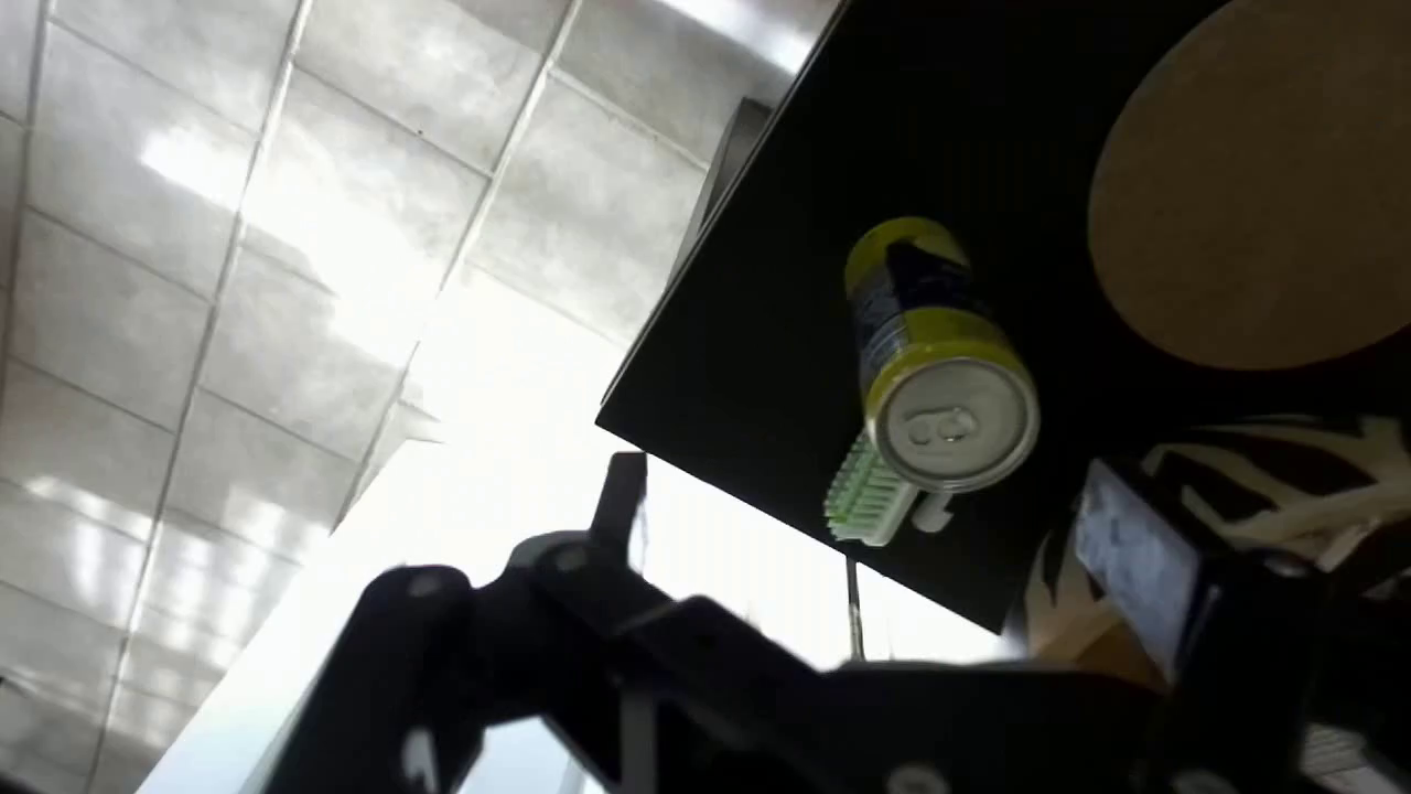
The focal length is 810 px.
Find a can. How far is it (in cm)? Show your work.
Position in the image: (948, 384)
Edges: (862, 394), (994, 323)
Apparent size = sqrt((994 - 862)^2 + (394 - 323)^2) = 150 px
Real size ≈ 5.1 cm
Depth = focal length * real size / apparent size = 810 * 5.1 / 150 = 27.5 cm
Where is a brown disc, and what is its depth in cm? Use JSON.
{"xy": [1251, 183], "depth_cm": 35.0}
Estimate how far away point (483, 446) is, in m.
1.37
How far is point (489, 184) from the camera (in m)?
1.13
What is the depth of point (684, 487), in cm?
135.7
